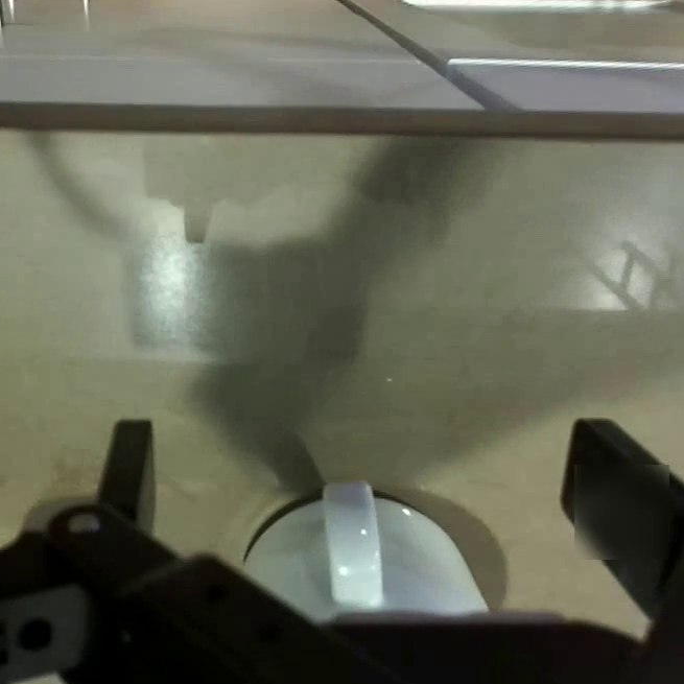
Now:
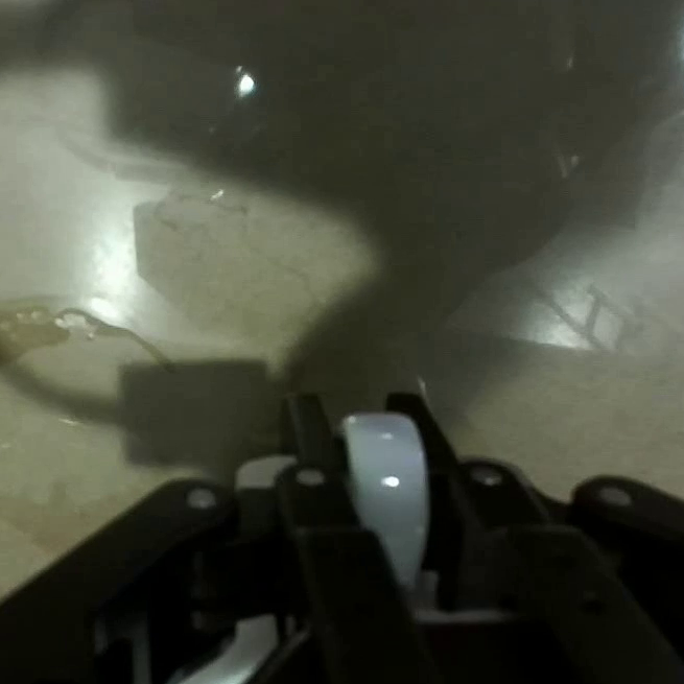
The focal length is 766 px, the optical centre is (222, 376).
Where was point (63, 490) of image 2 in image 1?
hidden
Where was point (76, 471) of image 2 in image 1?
hidden
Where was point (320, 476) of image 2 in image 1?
on the gripper
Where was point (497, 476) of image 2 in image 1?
on the gripper
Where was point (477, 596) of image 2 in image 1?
on the gripper
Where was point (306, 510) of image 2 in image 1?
on the gripper
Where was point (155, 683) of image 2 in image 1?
on the gripper
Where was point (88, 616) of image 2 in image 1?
on the gripper
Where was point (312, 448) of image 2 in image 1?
on the gripper
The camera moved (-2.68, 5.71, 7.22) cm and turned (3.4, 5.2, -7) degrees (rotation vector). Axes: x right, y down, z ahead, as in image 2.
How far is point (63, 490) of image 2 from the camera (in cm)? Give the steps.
Same point in image 1: hidden, so can't triangulate
Depth ≈ 20.1 cm
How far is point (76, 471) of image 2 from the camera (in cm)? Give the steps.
Same point in image 1: hidden, so can't triangulate
Depth ≈ 19.8 cm
